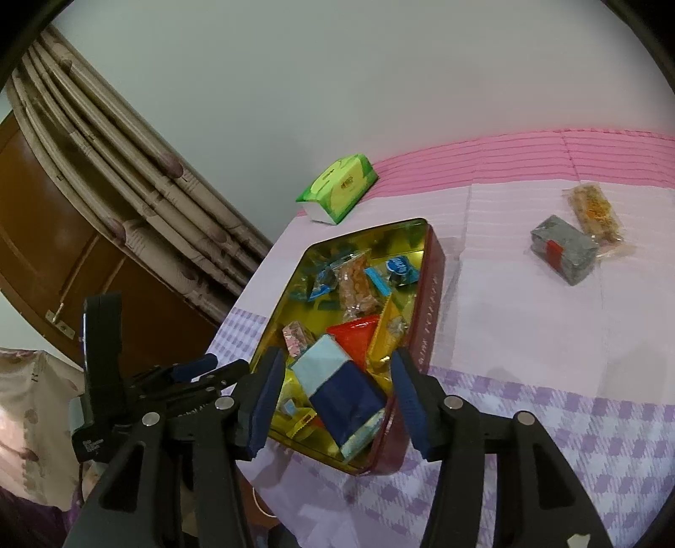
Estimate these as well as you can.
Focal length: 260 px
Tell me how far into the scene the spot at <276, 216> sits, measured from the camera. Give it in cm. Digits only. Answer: 92.7
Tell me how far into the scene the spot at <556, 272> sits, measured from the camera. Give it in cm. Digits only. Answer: 16.8
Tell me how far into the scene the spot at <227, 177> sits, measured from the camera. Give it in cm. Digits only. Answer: 82.8
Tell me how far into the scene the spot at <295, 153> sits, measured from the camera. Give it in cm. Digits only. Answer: 59.8
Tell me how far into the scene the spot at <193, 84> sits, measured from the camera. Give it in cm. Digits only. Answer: 46.5
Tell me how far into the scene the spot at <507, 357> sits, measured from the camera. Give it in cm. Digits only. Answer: 16.3
